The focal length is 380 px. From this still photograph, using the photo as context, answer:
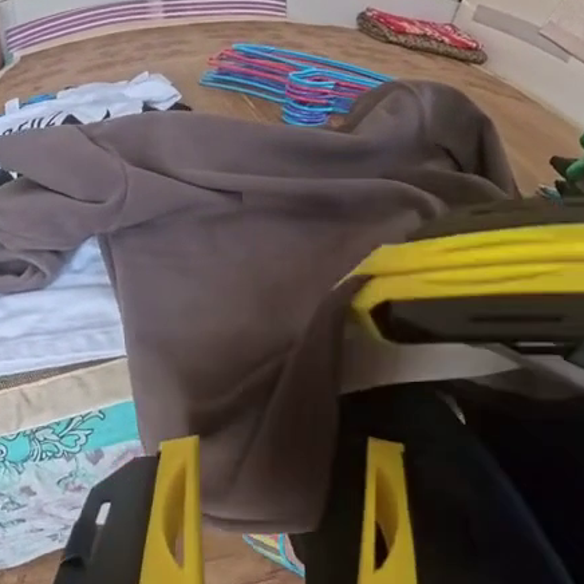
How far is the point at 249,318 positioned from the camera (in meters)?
0.27

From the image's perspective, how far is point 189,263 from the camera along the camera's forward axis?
30.6cm

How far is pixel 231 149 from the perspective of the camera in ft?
1.27

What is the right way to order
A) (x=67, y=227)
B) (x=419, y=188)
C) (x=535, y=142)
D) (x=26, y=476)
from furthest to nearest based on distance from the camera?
(x=535, y=142), (x=419, y=188), (x=67, y=227), (x=26, y=476)

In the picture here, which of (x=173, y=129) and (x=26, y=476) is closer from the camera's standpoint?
(x=26, y=476)

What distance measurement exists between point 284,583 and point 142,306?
65.2 centimetres

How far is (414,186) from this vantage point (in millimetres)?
449

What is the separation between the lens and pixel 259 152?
397 millimetres

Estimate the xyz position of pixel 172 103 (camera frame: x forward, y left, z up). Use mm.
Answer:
(587, 184, 315)

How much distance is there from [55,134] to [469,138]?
469 millimetres

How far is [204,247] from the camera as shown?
32.1 cm

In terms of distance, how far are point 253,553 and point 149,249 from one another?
0.64m

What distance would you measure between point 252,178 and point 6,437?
0.31m

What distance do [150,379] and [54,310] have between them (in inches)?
5.23

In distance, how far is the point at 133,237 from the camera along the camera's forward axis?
1.050ft

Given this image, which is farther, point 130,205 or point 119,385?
point 130,205

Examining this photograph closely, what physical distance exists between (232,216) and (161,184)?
0.229 ft

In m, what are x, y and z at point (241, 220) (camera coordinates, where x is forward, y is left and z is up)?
(0.351, 0.044, 0.066)

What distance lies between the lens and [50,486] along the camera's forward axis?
0.885ft

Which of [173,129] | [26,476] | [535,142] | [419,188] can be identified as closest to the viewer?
[26,476]

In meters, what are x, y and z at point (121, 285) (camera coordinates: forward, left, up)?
(0.285, 0.132, 0.011)

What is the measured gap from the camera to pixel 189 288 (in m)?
0.29

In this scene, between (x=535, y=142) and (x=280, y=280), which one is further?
(x=535, y=142)
